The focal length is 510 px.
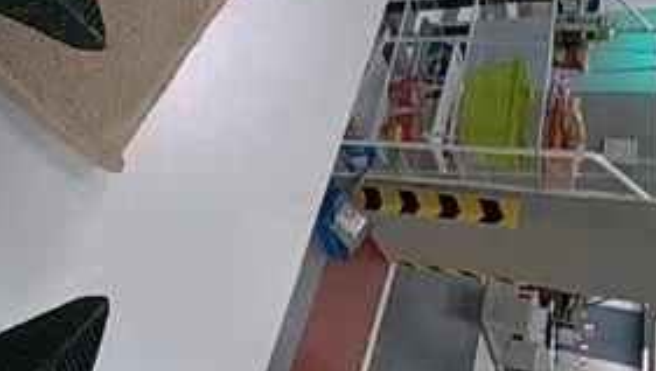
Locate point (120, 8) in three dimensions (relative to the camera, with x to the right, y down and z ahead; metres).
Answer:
(-0.129, -0.110, 0.303)

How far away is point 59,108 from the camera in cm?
27.3

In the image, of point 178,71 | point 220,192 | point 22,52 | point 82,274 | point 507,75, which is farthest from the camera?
point 507,75

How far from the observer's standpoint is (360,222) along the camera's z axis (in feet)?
7.825

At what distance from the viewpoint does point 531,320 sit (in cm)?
698.3

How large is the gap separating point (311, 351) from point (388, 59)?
4.821ft

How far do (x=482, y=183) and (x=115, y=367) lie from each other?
1754mm

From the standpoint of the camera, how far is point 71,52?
10.86 inches

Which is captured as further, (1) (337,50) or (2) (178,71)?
(1) (337,50)

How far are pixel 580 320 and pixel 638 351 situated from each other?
1.475 metres

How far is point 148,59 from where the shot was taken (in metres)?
0.327

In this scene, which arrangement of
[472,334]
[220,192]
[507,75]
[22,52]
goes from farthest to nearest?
[472,334], [507,75], [220,192], [22,52]

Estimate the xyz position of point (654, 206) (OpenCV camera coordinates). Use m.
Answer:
(1.273, 0.081, 2.024)

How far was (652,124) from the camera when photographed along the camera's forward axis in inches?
87.63

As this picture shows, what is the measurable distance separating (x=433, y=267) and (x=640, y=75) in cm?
145.0

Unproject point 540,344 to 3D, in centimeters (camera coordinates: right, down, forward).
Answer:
(338.8, 253.8, 830.8)

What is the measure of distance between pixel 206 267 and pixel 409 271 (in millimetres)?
3431

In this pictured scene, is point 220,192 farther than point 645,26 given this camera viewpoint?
No

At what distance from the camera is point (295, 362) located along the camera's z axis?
222.1 centimetres

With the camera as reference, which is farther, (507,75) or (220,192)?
(507,75)

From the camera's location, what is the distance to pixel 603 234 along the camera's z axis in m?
2.139

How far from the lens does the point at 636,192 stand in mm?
1644

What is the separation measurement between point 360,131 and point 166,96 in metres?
1.757
